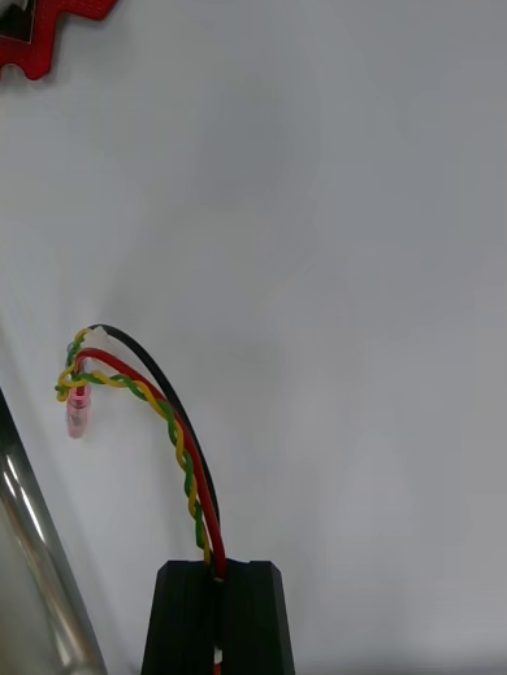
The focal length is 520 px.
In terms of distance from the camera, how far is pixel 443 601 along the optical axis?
0.160m

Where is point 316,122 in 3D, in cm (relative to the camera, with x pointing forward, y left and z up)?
(12.1, -1.5, 5.1)

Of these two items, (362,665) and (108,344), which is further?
(362,665)

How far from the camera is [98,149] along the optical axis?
12.5 cm

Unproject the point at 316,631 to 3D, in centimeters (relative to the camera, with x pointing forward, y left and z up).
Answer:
(16.6, -2.0, -9.4)

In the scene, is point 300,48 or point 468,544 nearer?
point 300,48

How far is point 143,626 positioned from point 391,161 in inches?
6.36

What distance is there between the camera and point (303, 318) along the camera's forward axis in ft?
0.444

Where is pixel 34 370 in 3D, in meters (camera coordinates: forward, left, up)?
(0.144, 0.063, -0.010)

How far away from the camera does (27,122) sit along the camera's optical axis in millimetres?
124

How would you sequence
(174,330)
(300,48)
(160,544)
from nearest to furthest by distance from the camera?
(300,48) → (174,330) → (160,544)

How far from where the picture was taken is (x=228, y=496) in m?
0.153

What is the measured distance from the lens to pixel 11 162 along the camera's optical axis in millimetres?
127

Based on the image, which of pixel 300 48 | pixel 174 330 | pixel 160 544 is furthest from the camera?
pixel 160 544

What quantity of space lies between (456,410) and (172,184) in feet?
0.314

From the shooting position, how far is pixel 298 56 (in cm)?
11.7

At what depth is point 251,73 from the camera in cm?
11.8

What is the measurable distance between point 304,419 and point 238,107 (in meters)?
0.083

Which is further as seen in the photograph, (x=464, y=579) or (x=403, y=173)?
(x=464, y=579)

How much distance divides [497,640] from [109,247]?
16.5 centimetres

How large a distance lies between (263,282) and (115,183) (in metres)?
0.045

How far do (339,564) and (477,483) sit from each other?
0.154 feet

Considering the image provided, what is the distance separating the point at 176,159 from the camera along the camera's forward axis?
0.125 metres
